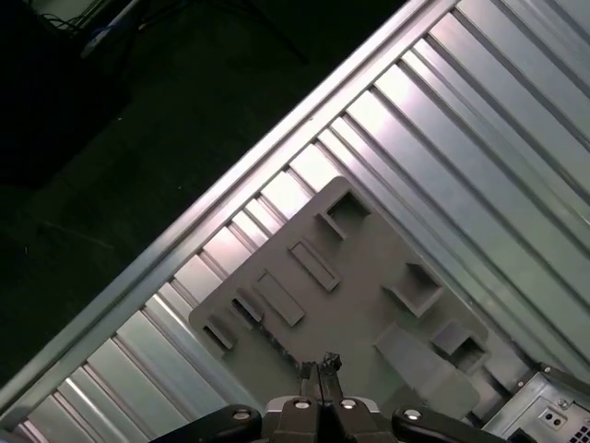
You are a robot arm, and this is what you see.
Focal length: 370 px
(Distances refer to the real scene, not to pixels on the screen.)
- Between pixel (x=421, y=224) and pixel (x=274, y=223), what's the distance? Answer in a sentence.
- They're about 14.7 cm apart.
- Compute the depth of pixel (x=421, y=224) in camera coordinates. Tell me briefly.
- Roughly 36.4 cm.
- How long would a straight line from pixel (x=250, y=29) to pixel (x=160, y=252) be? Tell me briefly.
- ~106.6 cm
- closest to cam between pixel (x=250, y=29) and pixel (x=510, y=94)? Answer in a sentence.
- It looks like pixel (x=510, y=94) is nearer.
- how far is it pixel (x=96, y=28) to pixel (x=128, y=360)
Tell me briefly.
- About 101.9 cm, straight-line.
